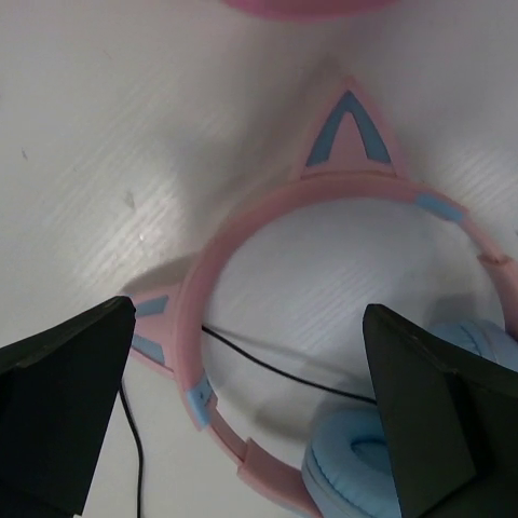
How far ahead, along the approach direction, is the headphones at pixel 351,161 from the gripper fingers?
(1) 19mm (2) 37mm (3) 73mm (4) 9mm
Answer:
(3) 73mm
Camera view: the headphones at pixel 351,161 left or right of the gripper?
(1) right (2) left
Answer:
(1) right
